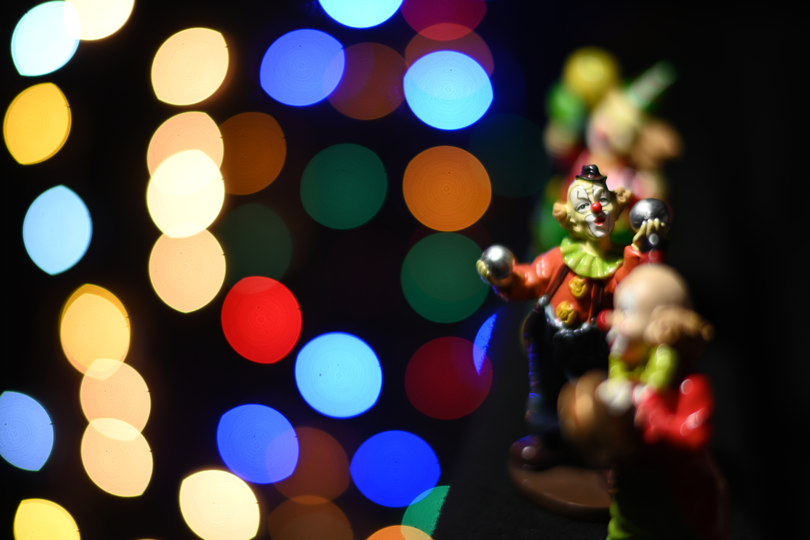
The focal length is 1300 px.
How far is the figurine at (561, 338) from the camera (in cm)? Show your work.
Endpoints: (594, 165), (526, 494)
True span ~ 13.2 cm
Span in the image = sqrt((594 - 526)**2 + (494 - 165)**2) = 336 px
Depth = focal length * true span / span in the image = 1300 * 13.2 / 336 = 51.1 cm
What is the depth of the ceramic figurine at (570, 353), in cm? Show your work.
Endpoints: (595, 164), (525, 493)
True span ~ 13.2 cm
Span in the image = sqrt((595 - 525)**2 + (493 - 164)**2) = 336 px
Depth = focal length * true span / span in the image = 1300 * 13.2 / 336 = 51.1 cm
